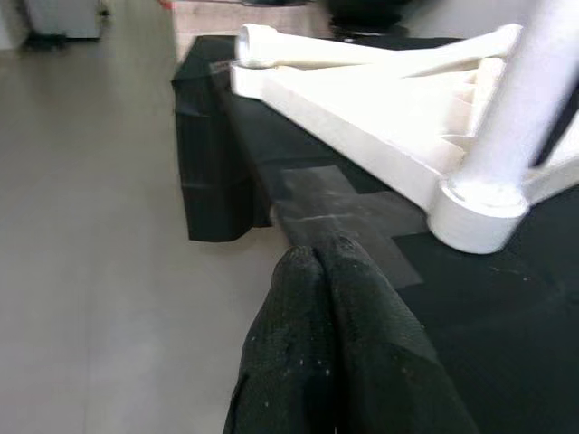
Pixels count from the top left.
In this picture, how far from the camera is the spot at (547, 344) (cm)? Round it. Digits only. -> 20
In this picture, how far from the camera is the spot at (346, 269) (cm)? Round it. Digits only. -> 8
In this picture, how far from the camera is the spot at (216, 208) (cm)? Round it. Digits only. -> 95
